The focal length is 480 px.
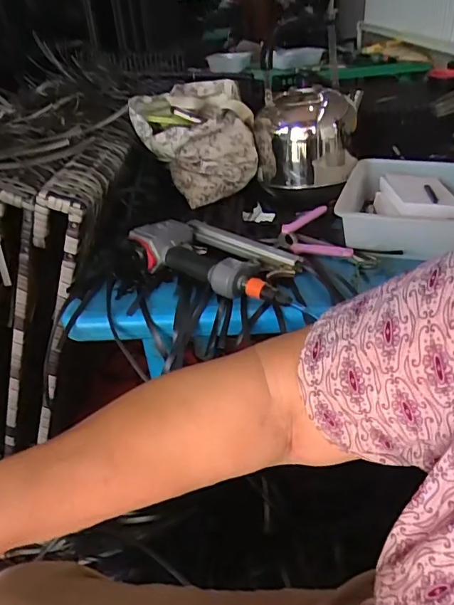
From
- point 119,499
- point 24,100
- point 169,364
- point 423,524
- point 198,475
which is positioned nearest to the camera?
point 423,524

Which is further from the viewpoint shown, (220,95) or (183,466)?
(220,95)

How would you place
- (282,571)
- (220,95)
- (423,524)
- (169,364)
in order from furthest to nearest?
(220,95) → (282,571) → (169,364) → (423,524)

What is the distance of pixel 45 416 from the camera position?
872mm

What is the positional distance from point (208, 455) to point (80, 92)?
34.49 inches

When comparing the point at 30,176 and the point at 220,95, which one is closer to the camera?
the point at 30,176

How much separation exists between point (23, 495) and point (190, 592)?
0.25 m

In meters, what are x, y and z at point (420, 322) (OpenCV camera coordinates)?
(0.096, 0.010, 0.238)

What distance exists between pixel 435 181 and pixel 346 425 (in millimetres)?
717

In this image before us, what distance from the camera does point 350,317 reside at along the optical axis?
28.3 centimetres

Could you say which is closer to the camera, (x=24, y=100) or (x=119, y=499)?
(x=119, y=499)

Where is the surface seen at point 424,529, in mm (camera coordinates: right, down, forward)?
(101, 116, 246)

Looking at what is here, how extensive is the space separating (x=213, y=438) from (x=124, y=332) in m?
0.40

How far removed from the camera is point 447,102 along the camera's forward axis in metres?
0.74

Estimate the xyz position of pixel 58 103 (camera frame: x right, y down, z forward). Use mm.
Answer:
(-330, -390, 946)

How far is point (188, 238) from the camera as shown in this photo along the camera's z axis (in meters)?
0.78

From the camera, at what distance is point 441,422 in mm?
246

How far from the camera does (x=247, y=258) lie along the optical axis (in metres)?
0.76

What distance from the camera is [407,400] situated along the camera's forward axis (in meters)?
0.25

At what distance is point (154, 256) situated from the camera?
2.373 ft

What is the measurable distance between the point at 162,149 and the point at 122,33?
209.0cm

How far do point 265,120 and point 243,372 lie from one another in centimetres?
72.1

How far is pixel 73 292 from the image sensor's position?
73.4cm
